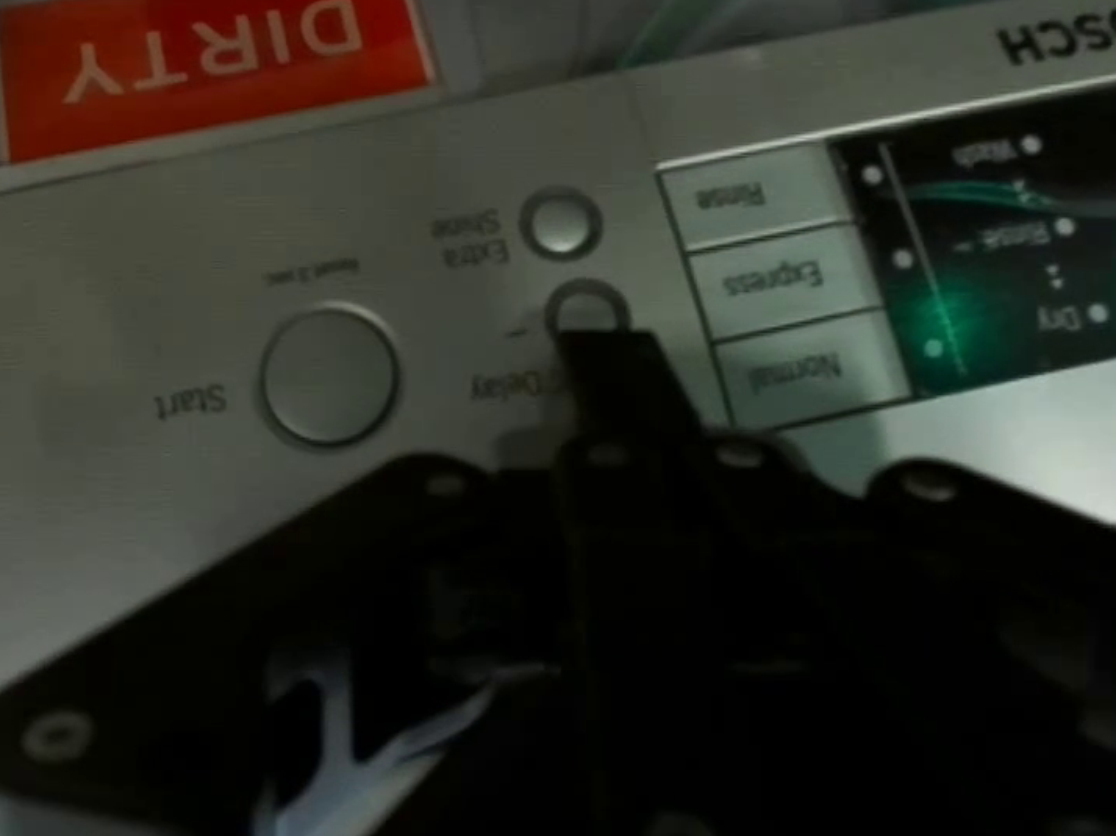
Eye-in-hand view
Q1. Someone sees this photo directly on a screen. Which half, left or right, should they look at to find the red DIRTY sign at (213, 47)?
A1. left

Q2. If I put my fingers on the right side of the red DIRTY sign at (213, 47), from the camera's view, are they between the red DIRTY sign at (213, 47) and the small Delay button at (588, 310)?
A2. yes

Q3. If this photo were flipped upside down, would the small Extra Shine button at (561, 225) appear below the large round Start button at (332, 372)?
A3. yes

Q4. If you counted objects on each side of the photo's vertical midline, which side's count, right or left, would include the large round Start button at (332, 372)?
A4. left

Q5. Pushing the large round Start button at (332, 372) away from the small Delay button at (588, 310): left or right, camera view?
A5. left

